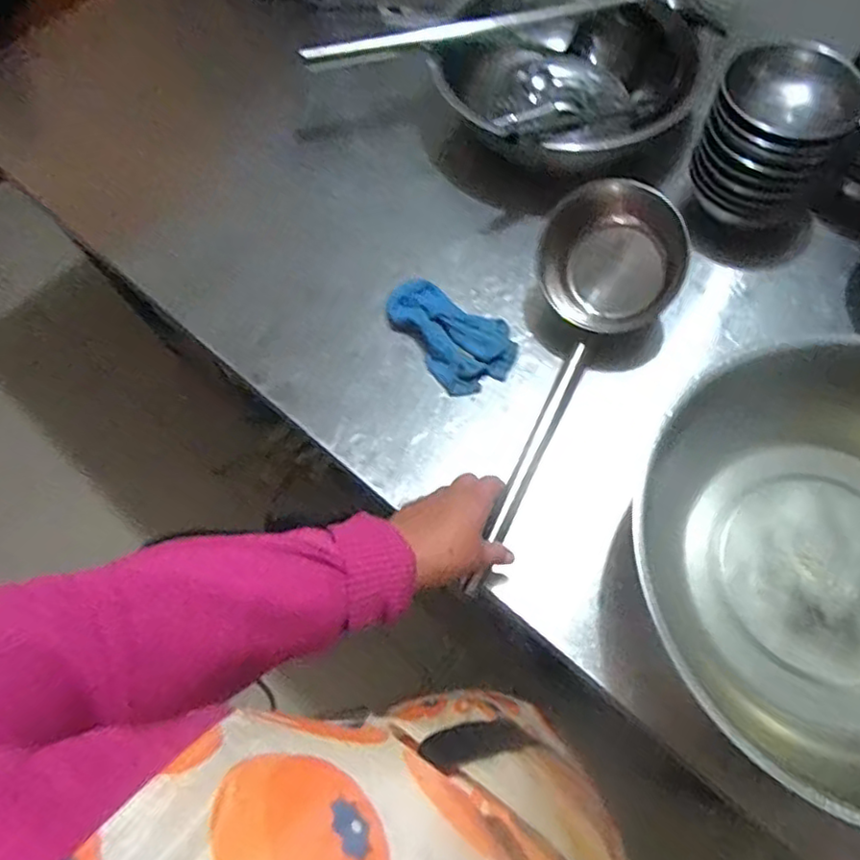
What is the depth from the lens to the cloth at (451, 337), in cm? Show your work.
Edge pixels: (417, 279), (503, 381)
Actual span across the line of sight: about 15.2 cm
Span in pixels = sqrt((503 - 417)^2 + (381 - 279)^2) = 133 px
Focal length: about 640 px
Depth = focal length * actual span / span in pixels = 640 * 15.2 / 133 = 73.1 cm
